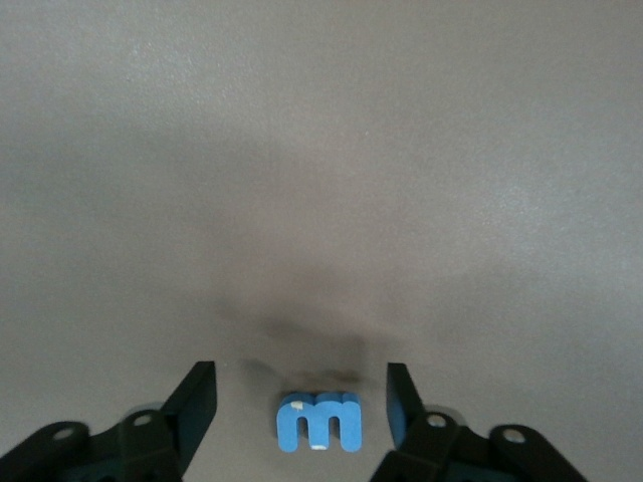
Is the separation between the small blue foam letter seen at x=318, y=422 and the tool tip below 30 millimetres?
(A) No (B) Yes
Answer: B
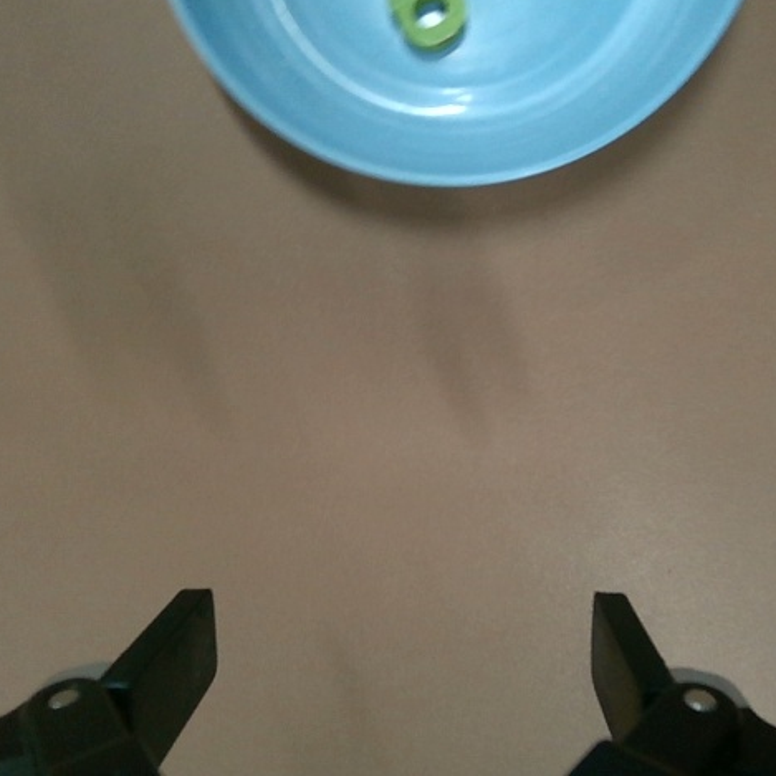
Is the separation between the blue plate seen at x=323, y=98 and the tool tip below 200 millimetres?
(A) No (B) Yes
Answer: B
